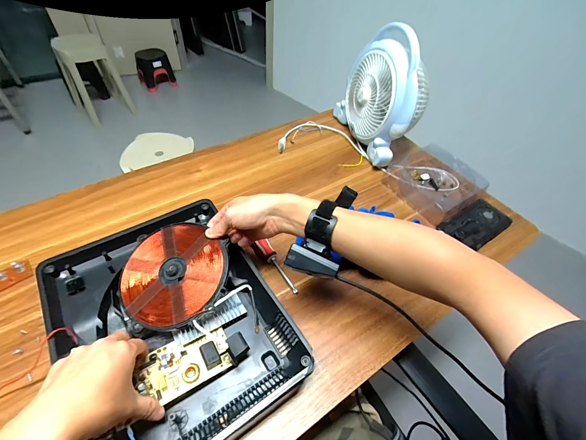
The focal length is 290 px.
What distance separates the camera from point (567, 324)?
0.785 feet

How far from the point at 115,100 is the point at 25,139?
25.28 inches

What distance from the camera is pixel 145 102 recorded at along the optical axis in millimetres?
2406

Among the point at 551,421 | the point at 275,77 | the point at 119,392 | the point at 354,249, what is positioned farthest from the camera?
the point at 275,77

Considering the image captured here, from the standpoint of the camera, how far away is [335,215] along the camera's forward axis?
0.37 meters

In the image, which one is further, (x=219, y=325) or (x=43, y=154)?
(x=43, y=154)

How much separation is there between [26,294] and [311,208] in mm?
470

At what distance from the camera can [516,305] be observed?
0.877 ft

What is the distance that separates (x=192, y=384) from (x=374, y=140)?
0.61 meters

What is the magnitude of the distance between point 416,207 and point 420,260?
1.192 feet

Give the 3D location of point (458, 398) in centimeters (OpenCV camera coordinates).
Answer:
(27.7, 29.8, 48.9)

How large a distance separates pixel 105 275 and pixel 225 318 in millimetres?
204

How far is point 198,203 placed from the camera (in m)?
0.54

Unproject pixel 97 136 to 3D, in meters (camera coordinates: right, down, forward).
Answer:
(-1.460, -0.626, 2.191)

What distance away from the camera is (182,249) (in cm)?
43.7

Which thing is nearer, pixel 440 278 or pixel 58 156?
pixel 440 278

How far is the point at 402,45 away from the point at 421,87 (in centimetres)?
9.8

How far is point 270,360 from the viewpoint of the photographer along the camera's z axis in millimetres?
410

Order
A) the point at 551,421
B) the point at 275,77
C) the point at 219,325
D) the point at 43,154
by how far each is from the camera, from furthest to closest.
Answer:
the point at 275,77 → the point at 43,154 → the point at 219,325 → the point at 551,421

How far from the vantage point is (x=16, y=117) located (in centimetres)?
182.6

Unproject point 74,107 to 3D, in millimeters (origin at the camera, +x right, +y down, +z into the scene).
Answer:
(-1529, -785, 2048)

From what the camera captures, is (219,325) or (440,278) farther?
(219,325)

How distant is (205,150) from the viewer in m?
0.73
